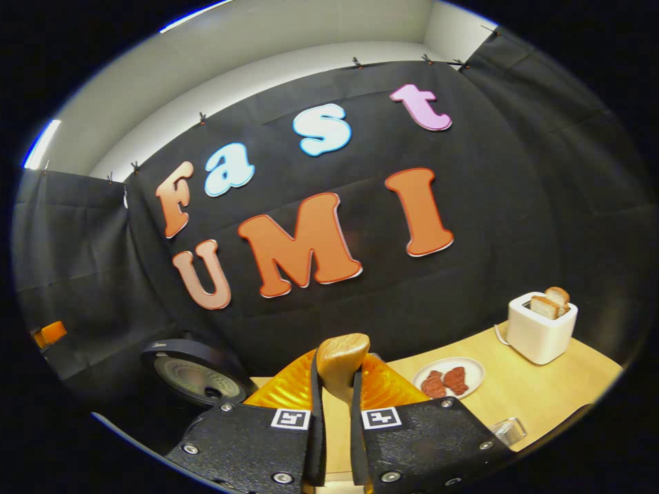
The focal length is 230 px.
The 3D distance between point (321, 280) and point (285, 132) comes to 59.8 cm.
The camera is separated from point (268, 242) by 69.5 cm.
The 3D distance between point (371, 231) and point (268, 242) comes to 33.2 cm.
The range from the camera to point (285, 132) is 67.6 cm.
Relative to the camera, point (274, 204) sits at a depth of 69.3 cm.
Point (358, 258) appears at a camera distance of 66.5 cm.
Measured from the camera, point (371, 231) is 65.7 cm away.
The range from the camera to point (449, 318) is 63.5 cm.
